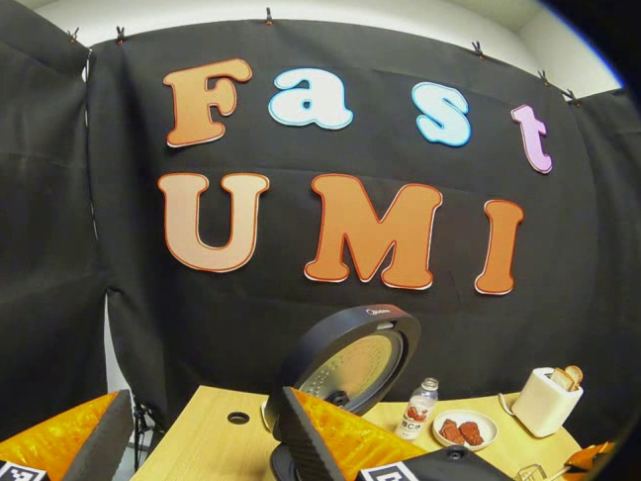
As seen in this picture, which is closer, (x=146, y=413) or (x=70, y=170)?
(x=70, y=170)

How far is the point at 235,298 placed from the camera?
0.88m

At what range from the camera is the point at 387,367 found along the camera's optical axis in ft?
1.54

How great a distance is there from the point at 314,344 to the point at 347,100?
30.85 inches

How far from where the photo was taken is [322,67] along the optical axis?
2.775 feet

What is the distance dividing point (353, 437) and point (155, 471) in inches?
23.51

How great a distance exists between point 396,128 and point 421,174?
16.2cm

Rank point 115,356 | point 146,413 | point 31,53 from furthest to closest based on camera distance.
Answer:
point 146,413 → point 115,356 → point 31,53

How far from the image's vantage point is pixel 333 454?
8.9 centimetres

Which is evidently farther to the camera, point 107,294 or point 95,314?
point 107,294

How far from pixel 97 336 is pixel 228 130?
2.756ft

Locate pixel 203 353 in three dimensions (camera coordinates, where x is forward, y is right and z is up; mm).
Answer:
(912, -362, -421)

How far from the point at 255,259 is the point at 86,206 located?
1.862 ft

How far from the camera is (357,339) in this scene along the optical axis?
37.0 centimetres

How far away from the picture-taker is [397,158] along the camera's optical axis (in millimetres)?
861

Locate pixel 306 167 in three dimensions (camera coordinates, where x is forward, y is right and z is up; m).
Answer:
(0.850, -0.030, 0.223)

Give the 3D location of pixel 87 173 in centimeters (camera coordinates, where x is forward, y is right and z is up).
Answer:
(78.7, -71.5, 26.9)

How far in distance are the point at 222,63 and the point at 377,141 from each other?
535 millimetres

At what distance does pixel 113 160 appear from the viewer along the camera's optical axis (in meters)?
0.81

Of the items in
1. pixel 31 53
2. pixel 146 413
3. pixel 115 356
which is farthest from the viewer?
pixel 146 413

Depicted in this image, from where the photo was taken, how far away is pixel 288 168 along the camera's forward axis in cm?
84.6

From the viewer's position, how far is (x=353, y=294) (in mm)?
872
